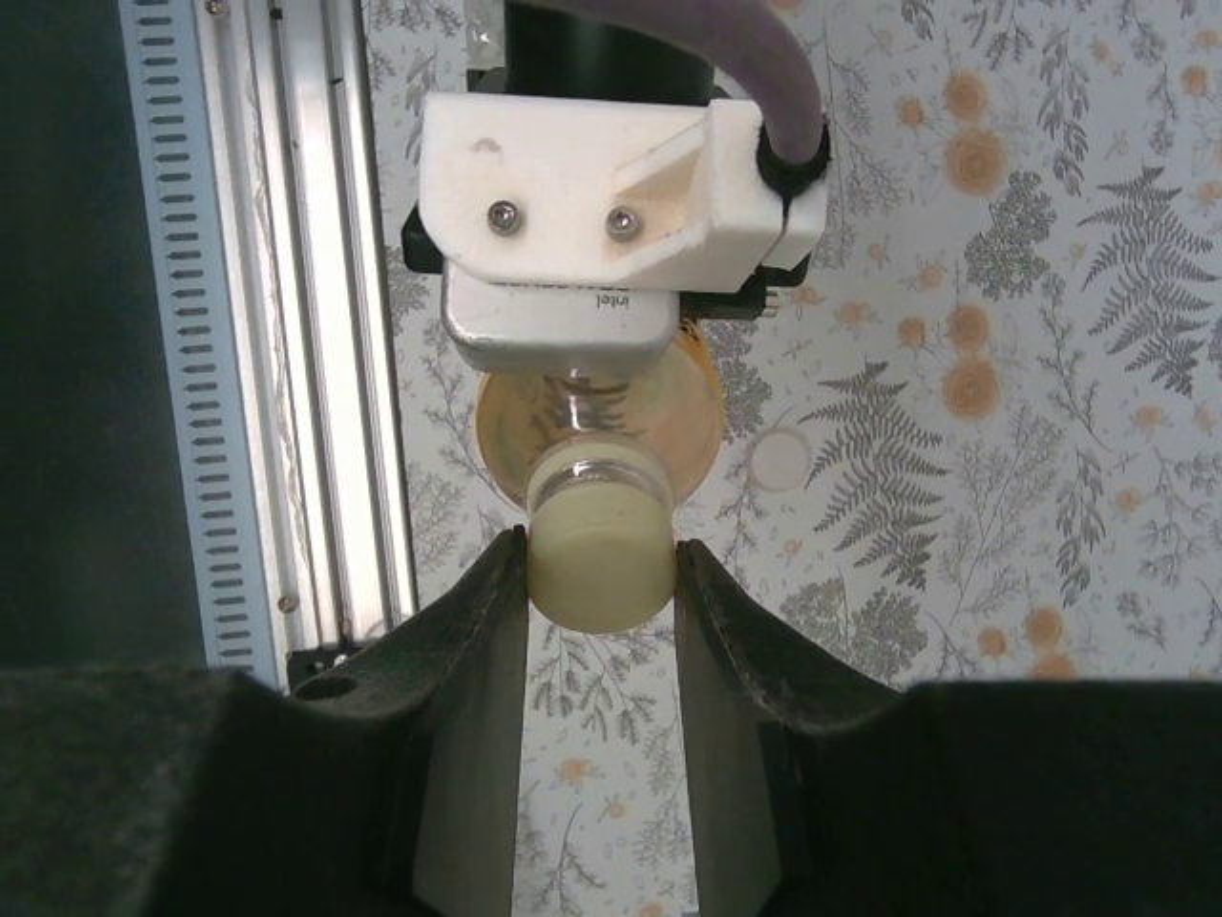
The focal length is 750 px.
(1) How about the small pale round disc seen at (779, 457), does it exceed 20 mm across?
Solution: yes
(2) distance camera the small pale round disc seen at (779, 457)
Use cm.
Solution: ~48.9 cm
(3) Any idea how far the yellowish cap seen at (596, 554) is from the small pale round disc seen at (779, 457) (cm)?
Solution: ~37.2 cm
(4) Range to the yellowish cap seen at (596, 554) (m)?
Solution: ~0.135 m
